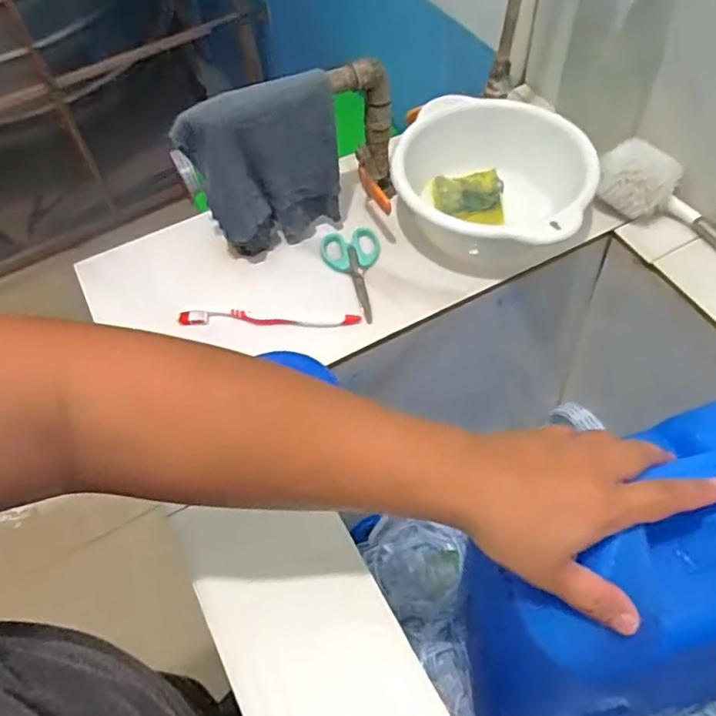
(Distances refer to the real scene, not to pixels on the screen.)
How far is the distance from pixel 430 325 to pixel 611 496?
1.002ft

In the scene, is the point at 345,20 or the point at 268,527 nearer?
the point at 268,527

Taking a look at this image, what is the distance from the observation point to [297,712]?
1.495 ft

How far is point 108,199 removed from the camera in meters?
1.96

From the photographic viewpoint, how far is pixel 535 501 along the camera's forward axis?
350 mm

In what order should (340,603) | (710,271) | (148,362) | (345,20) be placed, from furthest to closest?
(345,20)
(710,271)
(340,603)
(148,362)

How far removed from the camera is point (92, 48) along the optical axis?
159.7cm

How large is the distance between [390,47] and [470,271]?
3.750 feet

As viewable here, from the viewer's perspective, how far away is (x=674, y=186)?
0.64 meters

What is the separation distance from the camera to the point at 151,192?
196.3 cm

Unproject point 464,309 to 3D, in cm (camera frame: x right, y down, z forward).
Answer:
(11.2, -5.1, 64.8)

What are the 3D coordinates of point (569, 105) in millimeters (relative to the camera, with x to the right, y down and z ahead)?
(234, -279, 684)

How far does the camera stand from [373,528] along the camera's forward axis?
861mm

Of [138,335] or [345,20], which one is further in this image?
[345,20]

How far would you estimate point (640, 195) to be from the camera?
2.124 feet

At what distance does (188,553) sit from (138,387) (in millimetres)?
256

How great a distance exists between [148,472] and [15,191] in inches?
72.59

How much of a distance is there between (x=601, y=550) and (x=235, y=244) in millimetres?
486

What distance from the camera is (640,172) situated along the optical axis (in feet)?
2.08

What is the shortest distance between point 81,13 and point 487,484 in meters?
1.66

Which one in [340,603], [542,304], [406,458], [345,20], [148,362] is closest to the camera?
[148,362]

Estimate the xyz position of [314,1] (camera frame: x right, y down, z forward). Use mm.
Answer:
(-108, -884, 1532)
